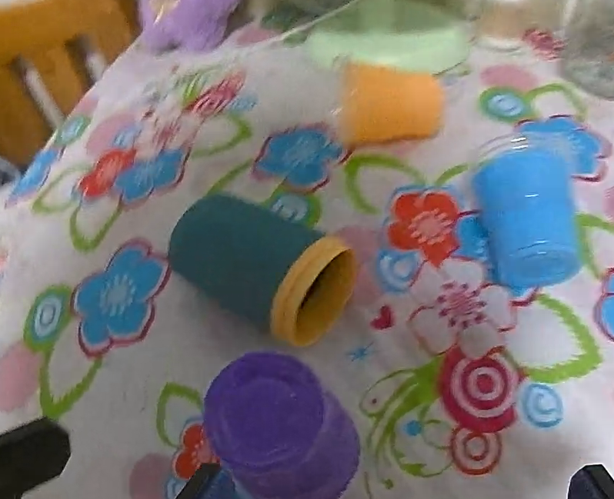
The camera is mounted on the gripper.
(1) Depth reading at point [249, 254] in centimeters? Tell me briefly.
Solution: About 26.4 centimetres.
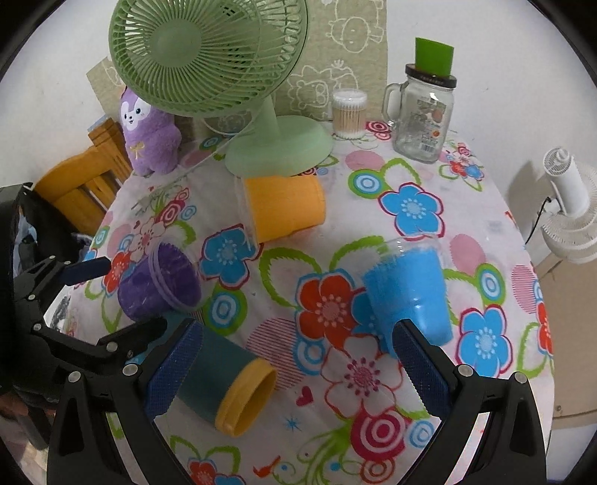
(2) Depth reading at point [310, 87] in centimeters? Tell me briefly.
Solution: About 33.0 centimetres.
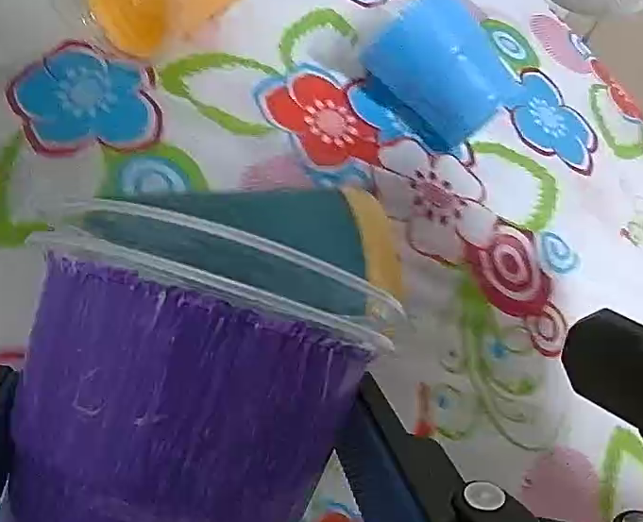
(3) Depth reading at point [298, 194] in centimeters? Tell me briefly.
Solution: About 21.1 centimetres.
